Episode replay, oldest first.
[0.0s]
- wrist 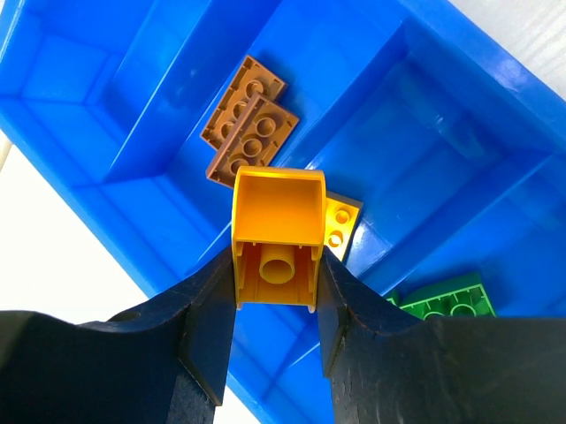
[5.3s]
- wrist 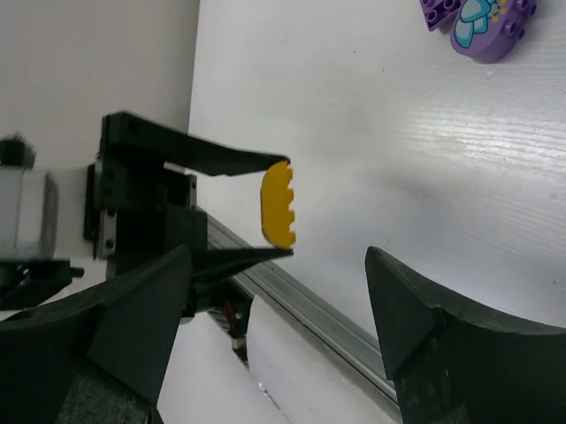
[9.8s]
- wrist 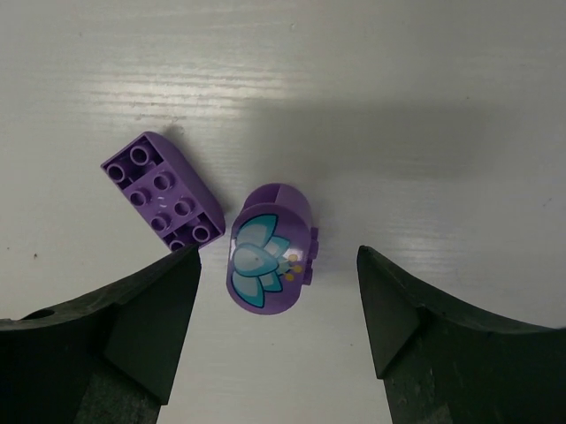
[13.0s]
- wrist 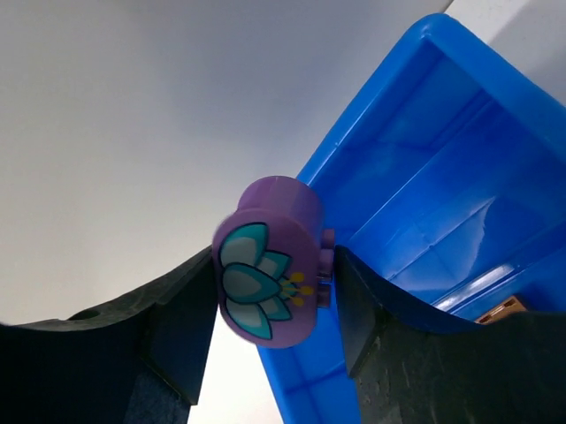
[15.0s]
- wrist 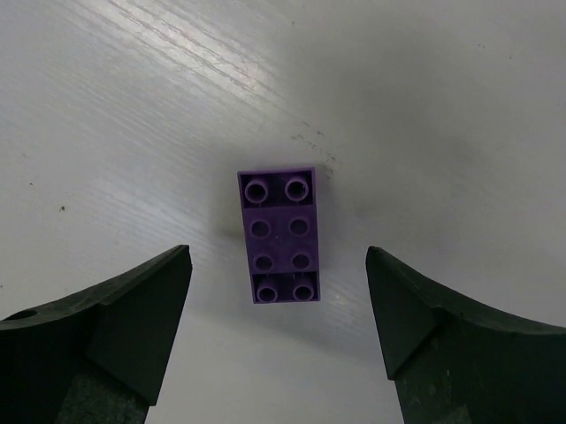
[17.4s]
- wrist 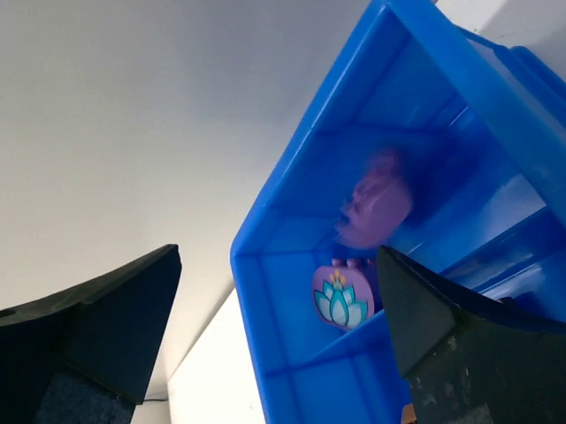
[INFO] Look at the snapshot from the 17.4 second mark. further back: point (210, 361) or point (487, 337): Point (210, 361)
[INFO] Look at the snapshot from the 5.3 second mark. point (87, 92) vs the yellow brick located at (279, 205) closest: The yellow brick located at (279, 205)
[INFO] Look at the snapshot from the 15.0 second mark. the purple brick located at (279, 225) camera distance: 14.6cm
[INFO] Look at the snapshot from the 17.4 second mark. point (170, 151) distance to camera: 25.2cm
